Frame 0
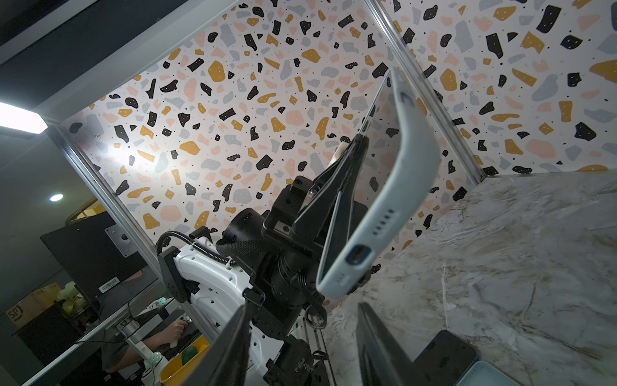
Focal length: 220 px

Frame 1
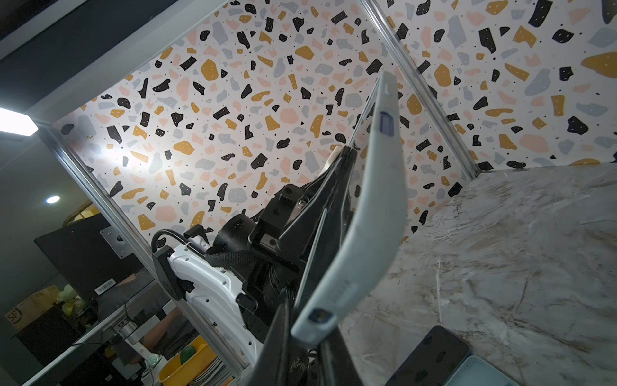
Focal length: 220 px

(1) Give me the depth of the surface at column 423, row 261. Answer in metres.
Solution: 0.565 metres
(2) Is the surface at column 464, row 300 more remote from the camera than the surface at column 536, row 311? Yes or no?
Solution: yes
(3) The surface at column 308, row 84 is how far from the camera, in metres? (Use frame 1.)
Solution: 0.746 metres
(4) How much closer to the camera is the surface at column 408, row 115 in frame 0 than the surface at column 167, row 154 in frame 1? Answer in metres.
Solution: 0.636 metres
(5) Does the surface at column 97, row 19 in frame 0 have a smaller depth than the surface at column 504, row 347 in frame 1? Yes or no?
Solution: no
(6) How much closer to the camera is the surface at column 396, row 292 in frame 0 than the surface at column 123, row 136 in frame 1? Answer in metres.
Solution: 0.126 metres
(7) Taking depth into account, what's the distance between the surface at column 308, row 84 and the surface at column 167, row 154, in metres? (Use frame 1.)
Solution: 0.514 metres
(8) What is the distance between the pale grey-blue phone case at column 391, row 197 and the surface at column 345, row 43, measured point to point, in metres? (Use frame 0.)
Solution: 0.853 metres
